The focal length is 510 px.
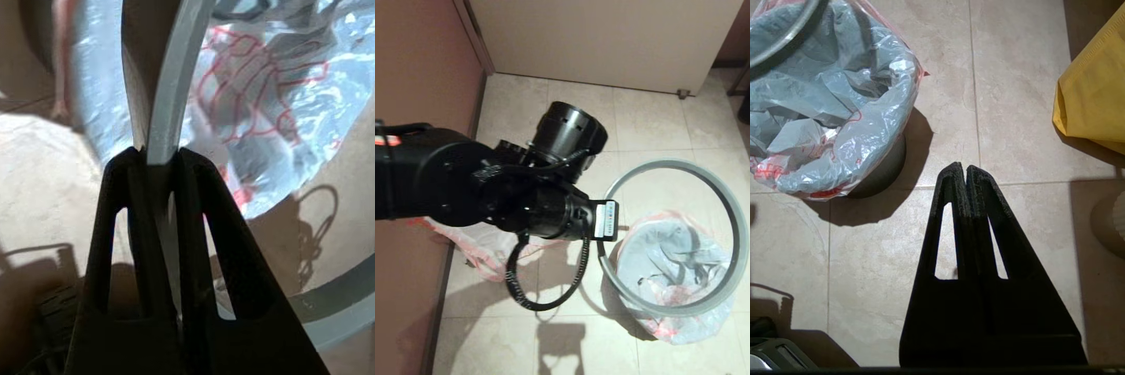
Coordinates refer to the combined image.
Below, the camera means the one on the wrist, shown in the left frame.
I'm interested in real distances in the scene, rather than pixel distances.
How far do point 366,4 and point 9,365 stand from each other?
2.107ft

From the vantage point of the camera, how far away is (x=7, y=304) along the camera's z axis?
0.679m

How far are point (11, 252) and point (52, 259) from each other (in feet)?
0.199

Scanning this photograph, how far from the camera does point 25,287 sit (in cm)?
68.4

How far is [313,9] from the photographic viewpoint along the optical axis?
0.424m

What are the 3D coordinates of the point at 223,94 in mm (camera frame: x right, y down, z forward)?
(28, -78, 443)

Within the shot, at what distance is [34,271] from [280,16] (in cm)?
45.5

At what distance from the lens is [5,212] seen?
24.54 inches

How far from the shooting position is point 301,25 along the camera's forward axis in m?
0.429

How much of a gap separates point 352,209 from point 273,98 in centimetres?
60.5

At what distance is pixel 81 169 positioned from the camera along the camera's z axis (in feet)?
2.156

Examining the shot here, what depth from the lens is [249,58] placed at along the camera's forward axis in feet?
1.449

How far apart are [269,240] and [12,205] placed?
44.9cm

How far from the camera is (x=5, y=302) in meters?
0.676

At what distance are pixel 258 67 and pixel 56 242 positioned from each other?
38.1 cm

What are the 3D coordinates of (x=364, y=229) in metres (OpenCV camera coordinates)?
(0.327, 0.080, 1.023)

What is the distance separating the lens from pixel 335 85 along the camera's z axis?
0.435 meters

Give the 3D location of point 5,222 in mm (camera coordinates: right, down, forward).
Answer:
(-233, 45, 630)
